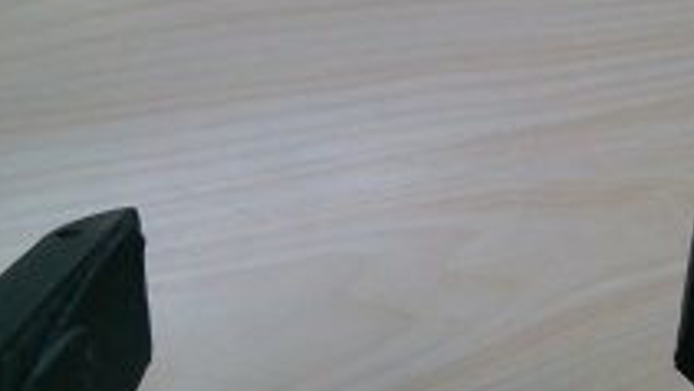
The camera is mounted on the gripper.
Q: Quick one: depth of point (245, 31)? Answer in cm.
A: Around 23.8 cm.
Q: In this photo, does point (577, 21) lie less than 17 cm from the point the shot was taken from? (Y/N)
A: N.
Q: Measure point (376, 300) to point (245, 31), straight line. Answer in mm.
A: Around 99 mm.
